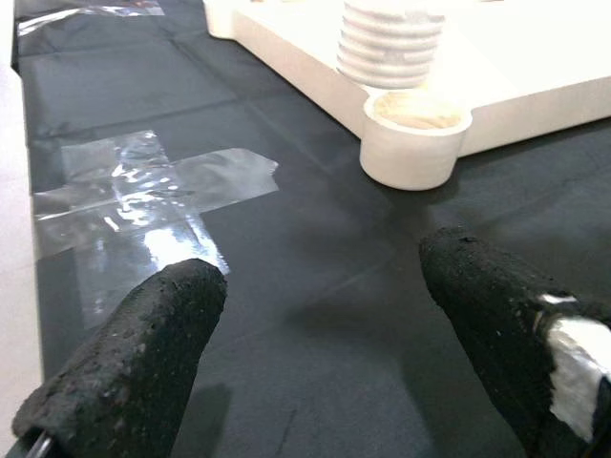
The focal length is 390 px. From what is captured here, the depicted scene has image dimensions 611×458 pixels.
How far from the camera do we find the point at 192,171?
0.234m

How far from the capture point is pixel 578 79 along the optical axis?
24.7 centimetres

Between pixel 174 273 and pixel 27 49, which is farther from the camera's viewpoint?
pixel 27 49

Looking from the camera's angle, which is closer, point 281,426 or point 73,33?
point 281,426

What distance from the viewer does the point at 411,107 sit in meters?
0.225

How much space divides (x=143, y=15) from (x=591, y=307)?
55.4cm

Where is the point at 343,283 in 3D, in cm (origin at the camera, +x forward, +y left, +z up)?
(17.4, -1.6, -2.3)

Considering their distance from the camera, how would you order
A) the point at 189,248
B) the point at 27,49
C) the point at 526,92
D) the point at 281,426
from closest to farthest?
the point at 281,426 < the point at 189,248 < the point at 526,92 < the point at 27,49

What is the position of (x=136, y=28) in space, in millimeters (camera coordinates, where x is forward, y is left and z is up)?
(431, 196, 237)

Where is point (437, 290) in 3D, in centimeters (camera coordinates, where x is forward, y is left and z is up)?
(9.2, -3.2, -1.4)

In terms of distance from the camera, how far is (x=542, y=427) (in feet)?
0.202

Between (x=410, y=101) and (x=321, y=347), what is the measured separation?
0.508 feet

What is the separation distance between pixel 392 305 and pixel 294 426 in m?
0.065

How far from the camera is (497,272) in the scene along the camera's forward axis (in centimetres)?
7.1

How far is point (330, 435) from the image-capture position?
5.01 inches

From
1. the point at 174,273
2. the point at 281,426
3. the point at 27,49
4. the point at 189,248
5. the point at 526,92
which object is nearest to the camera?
the point at 174,273

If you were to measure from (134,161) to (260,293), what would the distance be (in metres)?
0.135

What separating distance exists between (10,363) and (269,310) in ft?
0.329

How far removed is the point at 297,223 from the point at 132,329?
0.142m

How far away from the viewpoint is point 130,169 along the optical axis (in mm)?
234

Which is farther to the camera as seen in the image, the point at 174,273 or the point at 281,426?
the point at 281,426

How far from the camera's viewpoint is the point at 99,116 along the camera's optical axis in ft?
0.926

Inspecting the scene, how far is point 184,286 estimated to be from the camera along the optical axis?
0.264ft
